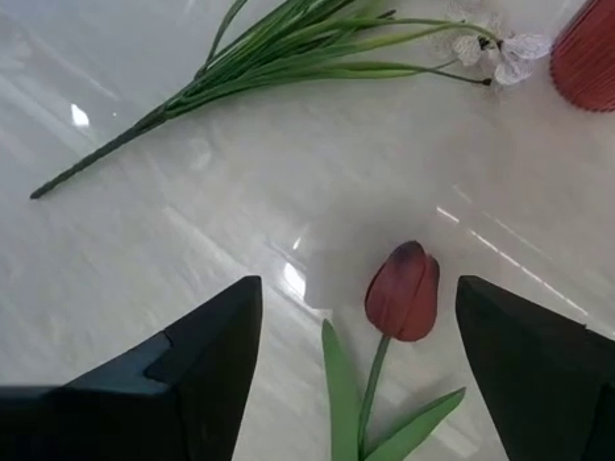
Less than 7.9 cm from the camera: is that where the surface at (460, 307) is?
no
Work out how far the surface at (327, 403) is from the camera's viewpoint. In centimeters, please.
23.2 cm from the camera.
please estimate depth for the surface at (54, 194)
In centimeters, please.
Estimated at 27.1 cm.
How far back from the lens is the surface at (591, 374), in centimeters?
6.1 cm from the camera.
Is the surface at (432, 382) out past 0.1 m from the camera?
yes
